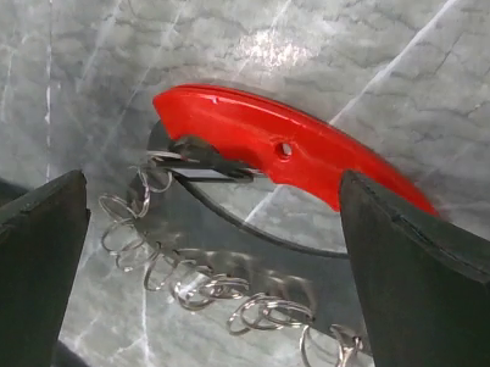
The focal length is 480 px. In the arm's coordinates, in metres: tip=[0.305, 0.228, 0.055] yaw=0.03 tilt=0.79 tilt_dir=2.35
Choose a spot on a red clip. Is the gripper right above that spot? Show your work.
Red clip: at (305, 154)
Spot straight below the gripper: (270, 145)
Gap right in the picture: about 0.014 m
Gap up in the picture: about 0.000 m
Picture right, in the arm's axes = (cos(yaw), sin(yaw)) = (cos(0.03), sin(0.03)) = (1.000, 0.030)
Picture up, in the arm's axes = (-sin(yaw), cos(yaw)) = (-0.030, 1.000)
Move = gap right * picture right + gap up * picture up = 0.014 * (1.000, 0.030) + 0.000 * (-0.030, 1.000) = (0.014, 0.000) m
Goal = tip + move = (0.305, 0.228) + (0.014, 0.000) = (0.319, 0.228) m
Length of the move = sqrt(0.014^2 + 0.000^2) = 0.014 m
Lined up (within 0.02 m)? 0.014 < 0.02, so yes
